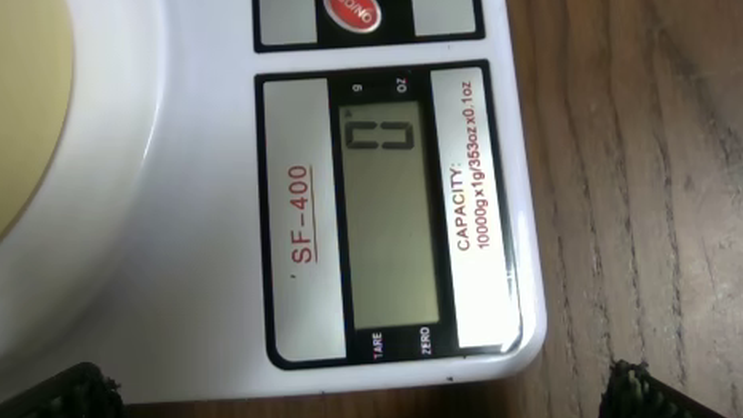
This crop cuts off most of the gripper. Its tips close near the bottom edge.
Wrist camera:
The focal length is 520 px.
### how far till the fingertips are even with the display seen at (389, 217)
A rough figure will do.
~4 cm

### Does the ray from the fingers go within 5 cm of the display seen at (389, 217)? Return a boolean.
true

